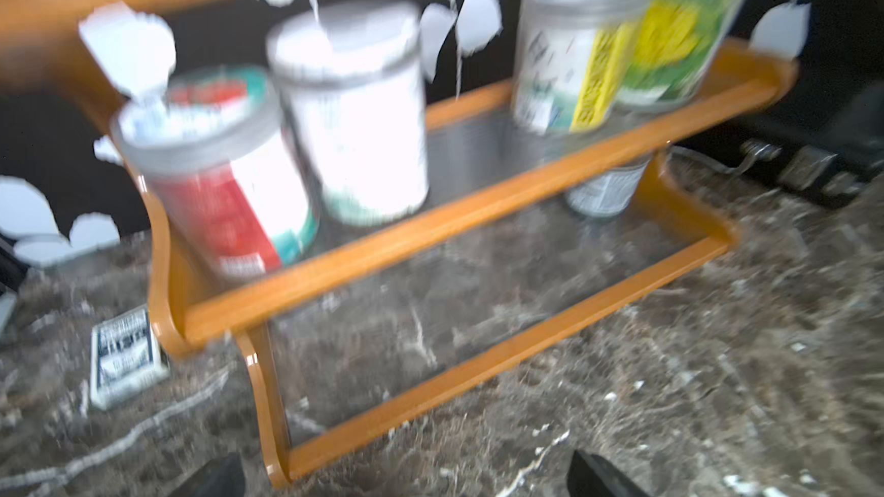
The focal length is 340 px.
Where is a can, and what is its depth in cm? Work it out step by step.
Position in the image: (206, 142)
Opposite edges: (164, 205), (290, 141)
Apparent size = sqrt((290 - 164)^2 + (205 - 141)^2) = 141 px
True size ≈ 7.1 cm
Distance = focal length * true size / apparent size = 340 * 7.1 / 141 = 17.1 cm
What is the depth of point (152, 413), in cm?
33.4
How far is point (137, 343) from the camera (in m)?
0.37
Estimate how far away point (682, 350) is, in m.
0.31
